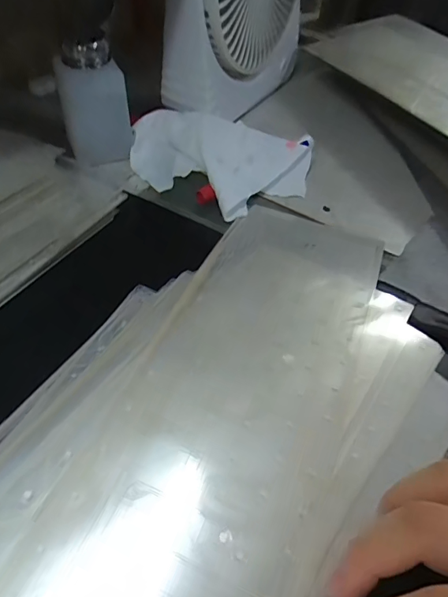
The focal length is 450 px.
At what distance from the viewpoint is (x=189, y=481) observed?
207 millimetres

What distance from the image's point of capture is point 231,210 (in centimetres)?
36.8

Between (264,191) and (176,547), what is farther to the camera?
(264,191)

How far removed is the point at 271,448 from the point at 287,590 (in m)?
0.059

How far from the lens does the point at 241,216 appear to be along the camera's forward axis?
1.217 feet

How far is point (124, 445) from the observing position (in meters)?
0.213

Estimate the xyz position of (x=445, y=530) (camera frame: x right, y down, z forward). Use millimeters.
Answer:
(80, 84, 164)

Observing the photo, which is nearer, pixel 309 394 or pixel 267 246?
pixel 309 394

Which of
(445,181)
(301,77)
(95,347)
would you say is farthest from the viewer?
(301,77)

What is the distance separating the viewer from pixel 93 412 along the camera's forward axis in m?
0.224

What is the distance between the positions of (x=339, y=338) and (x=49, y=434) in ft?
0.540

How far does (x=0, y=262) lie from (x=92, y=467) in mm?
163

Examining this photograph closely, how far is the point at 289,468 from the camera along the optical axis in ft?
0.706

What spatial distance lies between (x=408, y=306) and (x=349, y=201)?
0.467ft

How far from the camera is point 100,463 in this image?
0.207m

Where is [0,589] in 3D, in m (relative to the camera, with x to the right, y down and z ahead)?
(-0.086, 0.111, 0.174)

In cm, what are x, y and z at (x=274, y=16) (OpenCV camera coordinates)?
(5.1, -28.6, 46.0)

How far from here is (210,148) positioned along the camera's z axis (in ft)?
1.284

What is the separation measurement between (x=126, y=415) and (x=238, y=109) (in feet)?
1.163

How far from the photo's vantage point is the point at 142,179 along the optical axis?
16.12 inches

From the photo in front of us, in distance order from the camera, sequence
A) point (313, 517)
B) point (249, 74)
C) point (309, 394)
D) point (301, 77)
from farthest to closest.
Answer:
point (301, 77)
point (249, 74)
point (309, 394)
point (313, 517)

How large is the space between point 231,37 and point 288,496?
387mm

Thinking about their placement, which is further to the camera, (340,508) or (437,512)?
(340,508)
